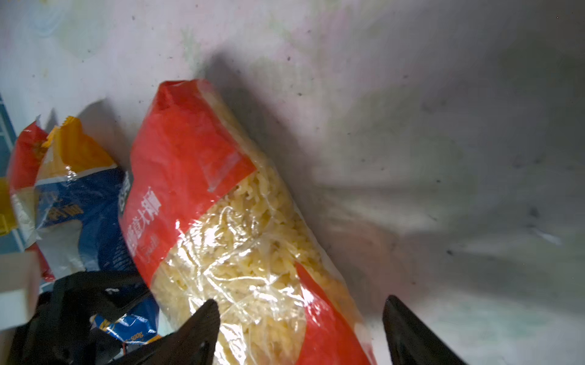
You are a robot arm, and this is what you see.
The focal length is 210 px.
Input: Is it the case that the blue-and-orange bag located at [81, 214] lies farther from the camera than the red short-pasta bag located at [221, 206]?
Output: Yes
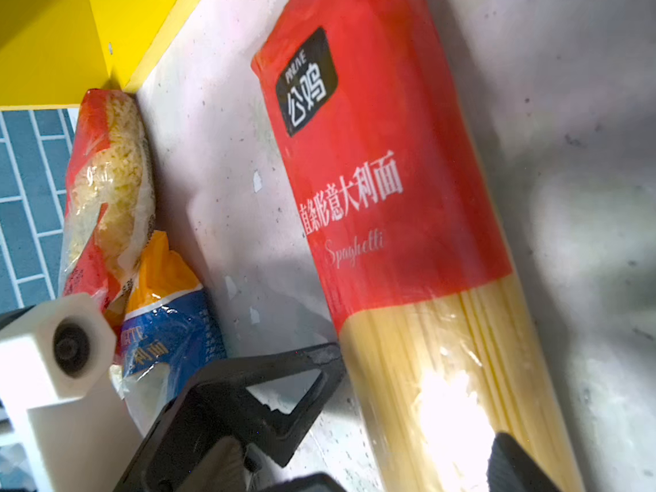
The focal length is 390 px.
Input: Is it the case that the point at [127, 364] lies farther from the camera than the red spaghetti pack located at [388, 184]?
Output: Yes
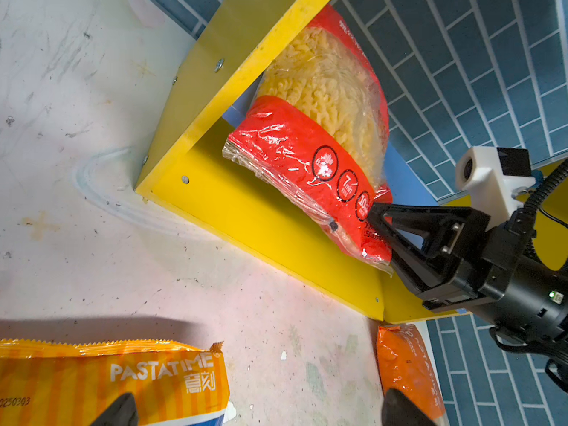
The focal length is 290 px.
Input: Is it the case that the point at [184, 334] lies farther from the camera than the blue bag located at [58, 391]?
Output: Yes
